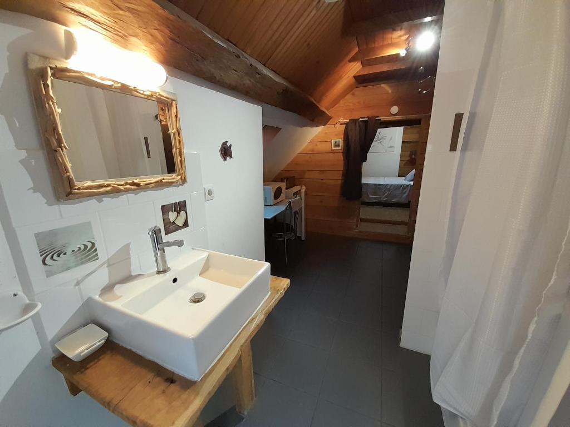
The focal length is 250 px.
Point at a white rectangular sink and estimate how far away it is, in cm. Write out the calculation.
Position in the image: (180, 317)
Opposite edges: (108, 331), (268, 284)
Size in the image = √((268 − 108)² + (331 − 284)²) = 167 px
Physical size ≈ 45.5 cm
Distance from the camera = focal length × physical size / size in the image = 250 × 45.5 / 167 = 68.1 cm
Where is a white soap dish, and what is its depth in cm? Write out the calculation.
Position in the image: (82, 342)
Opposite edges: (61, 351), (106, 332)
Size in the image = √((106 − 61)² + (351 − 332)²) = 49 px
Physical size ≈ 11.7 cm
Distance from the camera = focal length × physical size / size in the image = 250 × 11.7 / 49 = 59.7 cm
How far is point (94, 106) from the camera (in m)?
0.649
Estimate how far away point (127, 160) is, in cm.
72.4
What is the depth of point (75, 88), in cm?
60.3
